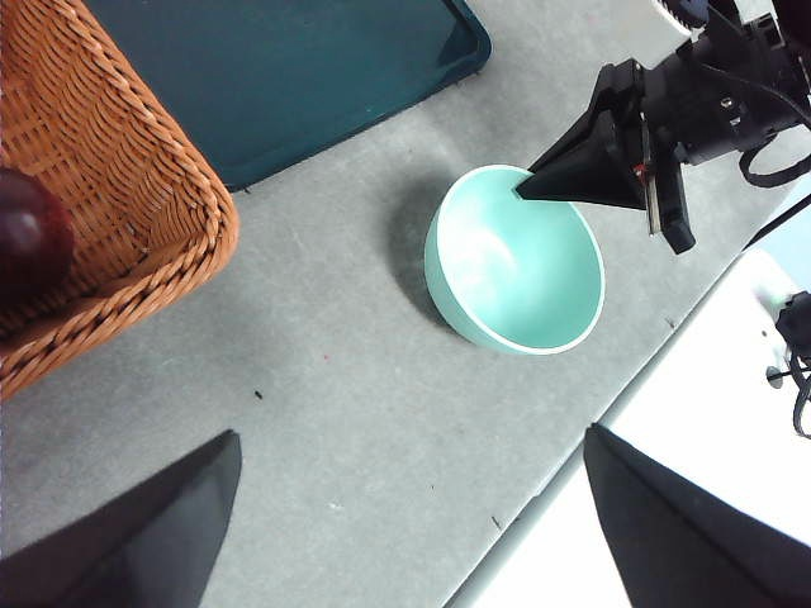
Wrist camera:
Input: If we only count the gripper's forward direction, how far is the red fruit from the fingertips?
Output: 5.3 inches.
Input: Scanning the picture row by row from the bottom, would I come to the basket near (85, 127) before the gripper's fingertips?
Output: No.
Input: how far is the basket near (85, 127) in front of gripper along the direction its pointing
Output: 7.8 inches.
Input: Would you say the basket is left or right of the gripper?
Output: Left.
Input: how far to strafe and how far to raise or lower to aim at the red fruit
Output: Left: 6.3 inches, up: 0.7 inches.
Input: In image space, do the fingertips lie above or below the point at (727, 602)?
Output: Above.
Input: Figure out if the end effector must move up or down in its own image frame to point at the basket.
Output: Up.
